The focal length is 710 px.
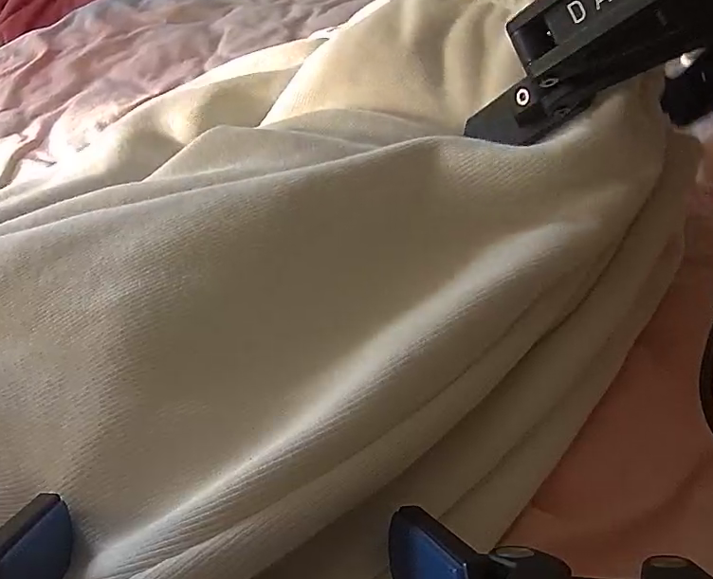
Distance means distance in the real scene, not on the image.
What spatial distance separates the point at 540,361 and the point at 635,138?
78 mm

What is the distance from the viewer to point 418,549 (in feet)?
0.40

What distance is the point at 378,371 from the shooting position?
144mm

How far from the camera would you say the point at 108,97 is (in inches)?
19.72

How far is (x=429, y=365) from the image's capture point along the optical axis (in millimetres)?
147

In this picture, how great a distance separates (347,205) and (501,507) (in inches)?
3.24

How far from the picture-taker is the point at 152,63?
54.8 centimetres

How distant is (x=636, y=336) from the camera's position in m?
0.21

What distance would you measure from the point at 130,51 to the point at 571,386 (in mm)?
523

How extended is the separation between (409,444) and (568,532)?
66mm

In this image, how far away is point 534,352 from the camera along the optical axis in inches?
6.80

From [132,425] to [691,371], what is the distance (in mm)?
175

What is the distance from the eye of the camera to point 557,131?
192 mm

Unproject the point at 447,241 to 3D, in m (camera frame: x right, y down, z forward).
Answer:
(0.022, -0.012, 0.171)

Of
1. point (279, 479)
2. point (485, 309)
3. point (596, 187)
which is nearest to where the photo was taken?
point (279, 479)

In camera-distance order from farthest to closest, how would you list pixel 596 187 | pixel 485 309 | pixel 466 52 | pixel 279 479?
pixel 466 52 → pixel 596 187 → pixel 485 309 → pixel 279 479

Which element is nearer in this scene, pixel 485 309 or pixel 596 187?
pixel 485 309

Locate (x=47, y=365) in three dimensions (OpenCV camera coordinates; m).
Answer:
(-0.069, 0.017, 0.148)

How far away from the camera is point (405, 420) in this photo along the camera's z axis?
14.4cm

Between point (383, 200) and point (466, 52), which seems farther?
point (466, 52)

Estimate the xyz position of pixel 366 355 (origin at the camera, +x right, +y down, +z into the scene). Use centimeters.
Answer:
(0.2, 1.4, 15.0)

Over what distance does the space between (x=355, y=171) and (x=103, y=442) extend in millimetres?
89

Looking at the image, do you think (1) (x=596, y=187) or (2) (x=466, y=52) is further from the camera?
(2) (x=466, y=52)
